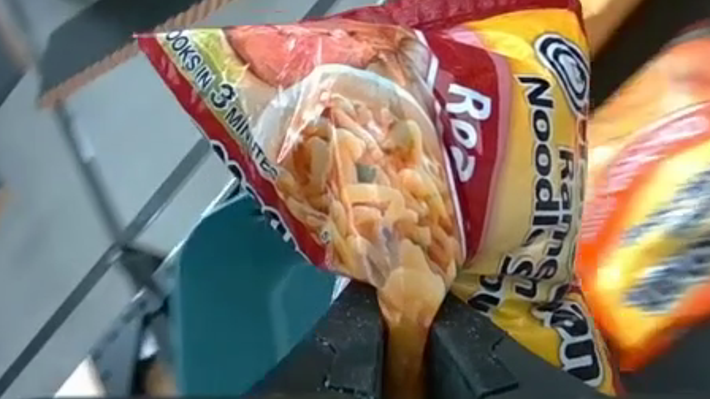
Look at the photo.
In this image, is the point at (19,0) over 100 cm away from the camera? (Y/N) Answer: Y
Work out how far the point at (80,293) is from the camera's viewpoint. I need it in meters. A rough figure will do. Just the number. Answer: 1.77
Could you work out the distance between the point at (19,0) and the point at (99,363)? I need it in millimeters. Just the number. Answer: 3225
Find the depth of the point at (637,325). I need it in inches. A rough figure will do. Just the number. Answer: 9
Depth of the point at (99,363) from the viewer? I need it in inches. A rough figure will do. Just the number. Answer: 16
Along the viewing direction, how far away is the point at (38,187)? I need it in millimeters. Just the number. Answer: 2112
